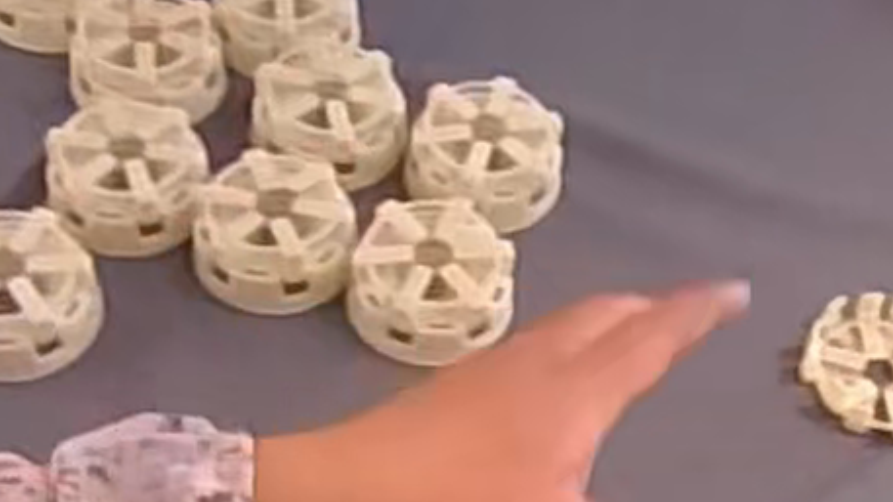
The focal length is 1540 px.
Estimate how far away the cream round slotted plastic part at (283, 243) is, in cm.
63.8
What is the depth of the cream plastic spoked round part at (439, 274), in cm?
62.9
